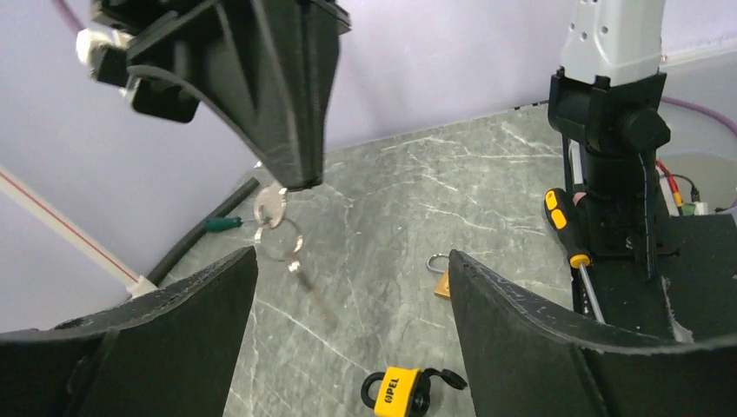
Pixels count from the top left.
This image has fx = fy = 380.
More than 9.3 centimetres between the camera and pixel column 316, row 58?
Yes.
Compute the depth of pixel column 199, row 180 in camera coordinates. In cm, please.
82.9 centimetres.
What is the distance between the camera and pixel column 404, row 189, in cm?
59.3 centimetres.
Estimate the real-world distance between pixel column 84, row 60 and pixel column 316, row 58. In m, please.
0.165 metres.
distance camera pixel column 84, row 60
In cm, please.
22.4 centimetres.
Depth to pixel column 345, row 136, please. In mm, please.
848 millimetres.
